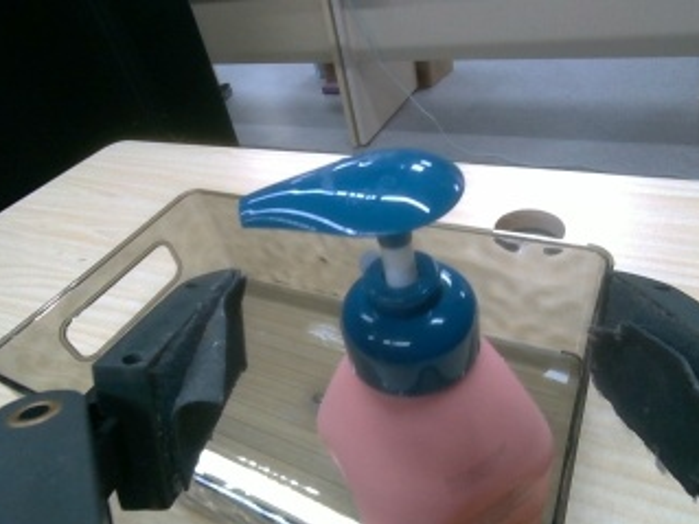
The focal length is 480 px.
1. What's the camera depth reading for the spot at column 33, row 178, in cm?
~110.1 centimetres.
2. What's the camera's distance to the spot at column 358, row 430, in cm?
~13.8 centimetres.
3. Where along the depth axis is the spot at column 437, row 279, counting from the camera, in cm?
~11.9 centimetres.
